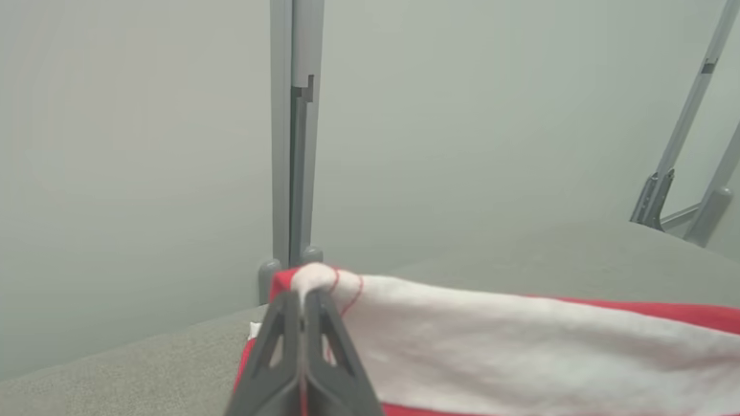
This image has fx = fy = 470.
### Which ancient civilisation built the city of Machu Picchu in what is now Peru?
The Inca civilisation built Machu Picchu.

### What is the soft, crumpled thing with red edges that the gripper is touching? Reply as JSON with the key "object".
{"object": "cloth"}

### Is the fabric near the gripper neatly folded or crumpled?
Crumpled

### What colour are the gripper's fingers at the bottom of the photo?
Dark grey

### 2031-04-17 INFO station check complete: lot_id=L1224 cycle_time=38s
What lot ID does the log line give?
L1224

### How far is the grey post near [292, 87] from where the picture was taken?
25.1 inches

